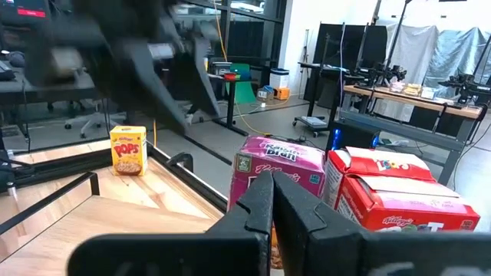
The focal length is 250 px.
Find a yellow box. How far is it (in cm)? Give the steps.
Pixel: (128, 136)
Edge pixels: (128, 126), (128, 175)
Size in the image = 175 − 126 = 49 px
Real size ≈ 12.8 cm
Depth = focal length × real size / size in the image = 250 × 12.8 / 49 = 65.3 cm
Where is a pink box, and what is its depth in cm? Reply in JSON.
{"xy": [266, 154], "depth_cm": 20.1}
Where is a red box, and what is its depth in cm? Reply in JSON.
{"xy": [397, 204], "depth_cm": 15.6}
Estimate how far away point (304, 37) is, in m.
5.401
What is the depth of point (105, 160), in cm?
68.0
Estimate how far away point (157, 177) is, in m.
0.645
